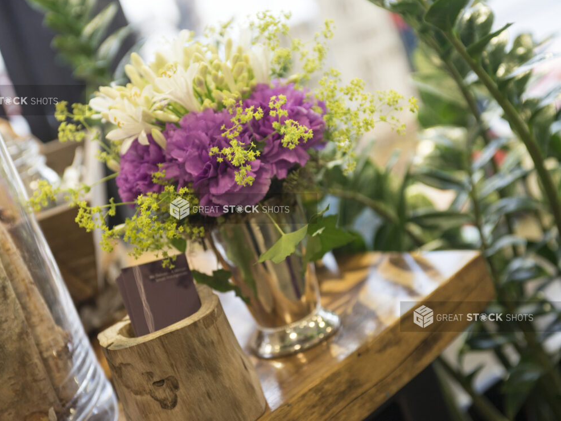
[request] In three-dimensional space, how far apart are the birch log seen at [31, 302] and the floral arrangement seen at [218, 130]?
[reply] 0.187 m
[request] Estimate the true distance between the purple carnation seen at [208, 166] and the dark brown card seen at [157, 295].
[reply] 0.103 m
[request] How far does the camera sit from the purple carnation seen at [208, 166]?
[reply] 0.522 m
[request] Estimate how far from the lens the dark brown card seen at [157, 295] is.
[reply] 0.536 m
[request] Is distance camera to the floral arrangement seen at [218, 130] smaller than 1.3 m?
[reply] Yes
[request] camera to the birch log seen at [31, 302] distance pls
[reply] 0.532 m
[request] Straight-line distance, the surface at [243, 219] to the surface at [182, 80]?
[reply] 0.119 m
